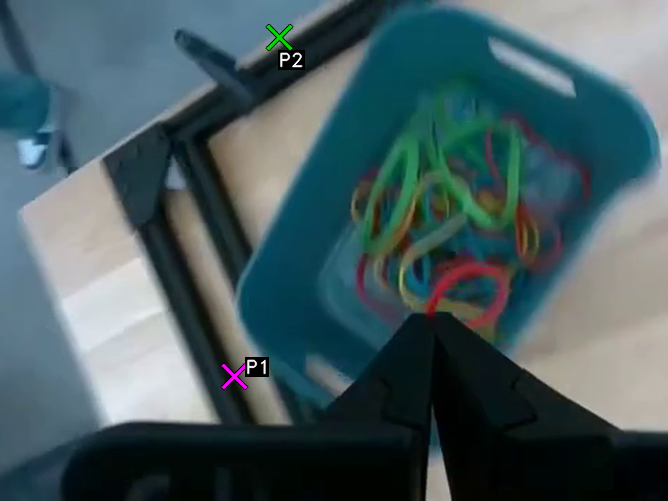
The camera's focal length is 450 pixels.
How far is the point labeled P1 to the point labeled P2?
24.4 cm
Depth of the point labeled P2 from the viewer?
31.5 cm
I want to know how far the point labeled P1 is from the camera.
34.2 cm
